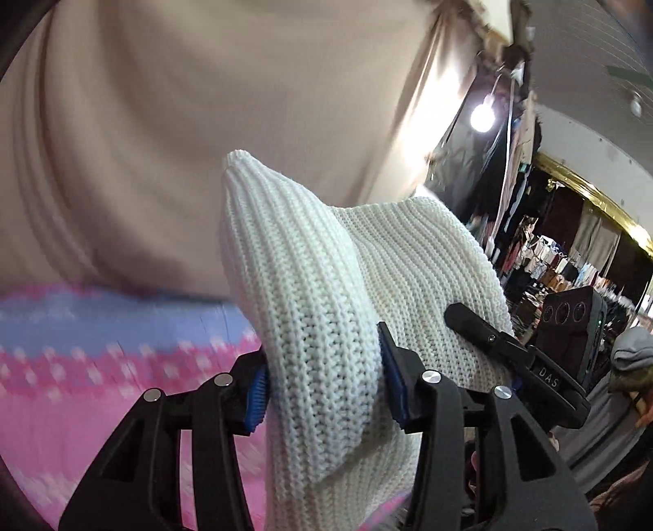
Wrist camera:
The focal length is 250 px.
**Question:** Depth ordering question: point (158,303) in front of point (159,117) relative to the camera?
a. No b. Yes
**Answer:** a.

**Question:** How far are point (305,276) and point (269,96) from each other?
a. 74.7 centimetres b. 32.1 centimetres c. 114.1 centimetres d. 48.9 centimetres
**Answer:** d.

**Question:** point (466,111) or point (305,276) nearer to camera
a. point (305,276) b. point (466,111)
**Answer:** a.

